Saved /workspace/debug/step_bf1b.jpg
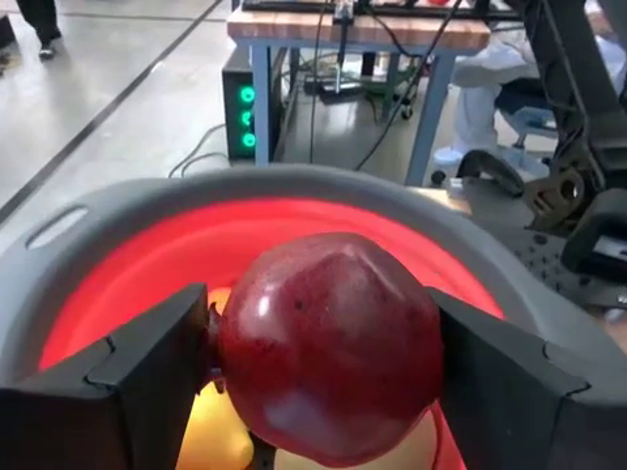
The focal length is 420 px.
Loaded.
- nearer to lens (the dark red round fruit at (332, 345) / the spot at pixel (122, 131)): The dark red round fruit at (332, 345).
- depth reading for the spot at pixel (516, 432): 3 inches.
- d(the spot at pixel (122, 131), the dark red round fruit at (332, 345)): 103 inches.
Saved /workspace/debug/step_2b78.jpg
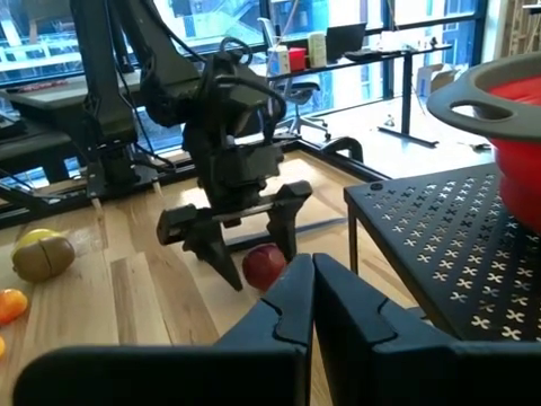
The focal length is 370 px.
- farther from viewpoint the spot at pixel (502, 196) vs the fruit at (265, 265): The fruit at (265, 265).
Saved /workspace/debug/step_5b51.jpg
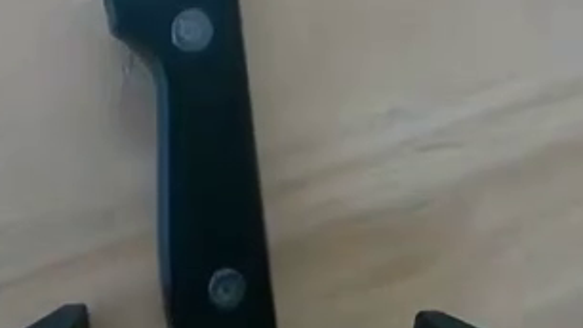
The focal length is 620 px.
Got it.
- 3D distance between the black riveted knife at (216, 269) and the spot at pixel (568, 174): 3 inches.
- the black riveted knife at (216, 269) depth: 4 inches.
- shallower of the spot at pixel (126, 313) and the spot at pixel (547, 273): The spot at pixel (126, 313).
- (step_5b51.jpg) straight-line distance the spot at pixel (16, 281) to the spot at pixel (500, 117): 3 inches.
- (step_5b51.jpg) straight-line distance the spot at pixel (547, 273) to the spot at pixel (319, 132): 2 inches.
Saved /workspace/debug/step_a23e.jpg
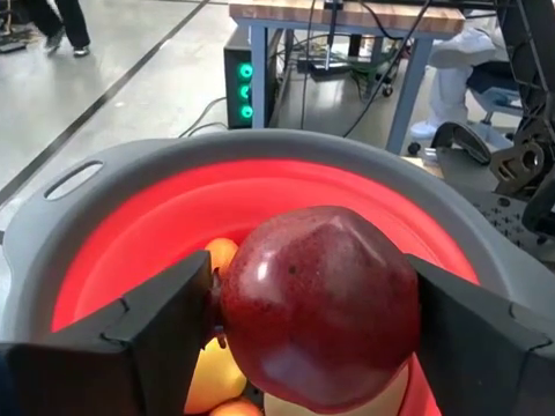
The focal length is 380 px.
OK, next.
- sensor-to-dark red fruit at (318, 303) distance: 3 inches.
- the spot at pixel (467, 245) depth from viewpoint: 7 inches.
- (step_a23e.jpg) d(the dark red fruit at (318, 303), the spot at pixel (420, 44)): 56 inches.
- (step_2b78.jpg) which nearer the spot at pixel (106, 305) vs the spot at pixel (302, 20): The spot at pixel (106, 305).
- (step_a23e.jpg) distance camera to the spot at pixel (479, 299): 3 inches.
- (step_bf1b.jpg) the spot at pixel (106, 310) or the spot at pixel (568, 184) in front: The spot at pixel (106, 310).
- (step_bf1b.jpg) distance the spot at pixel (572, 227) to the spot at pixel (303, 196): 12 inches.
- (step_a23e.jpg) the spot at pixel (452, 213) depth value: 7 inches.
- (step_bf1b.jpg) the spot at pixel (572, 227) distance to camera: 16 inches.
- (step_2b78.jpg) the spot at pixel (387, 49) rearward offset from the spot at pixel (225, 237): 89 inches.
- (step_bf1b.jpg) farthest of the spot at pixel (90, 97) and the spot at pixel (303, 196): The spot at pixel (90, 97).
